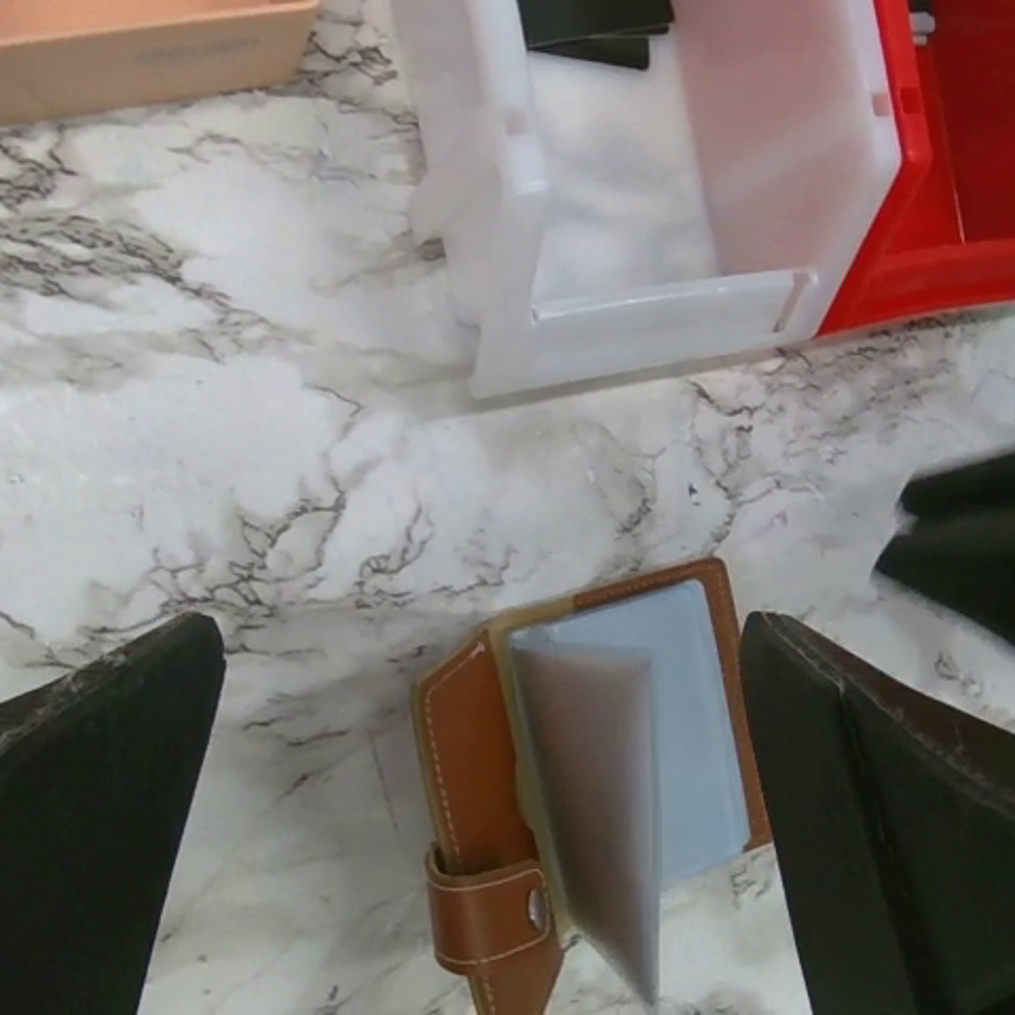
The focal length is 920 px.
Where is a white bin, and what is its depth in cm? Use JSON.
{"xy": [648, 201], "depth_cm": 31.2}
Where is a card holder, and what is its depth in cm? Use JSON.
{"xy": [529, 893], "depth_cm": 22.0}
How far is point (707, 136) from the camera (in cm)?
31.4
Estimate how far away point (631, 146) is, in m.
0.310
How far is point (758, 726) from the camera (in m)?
0.142
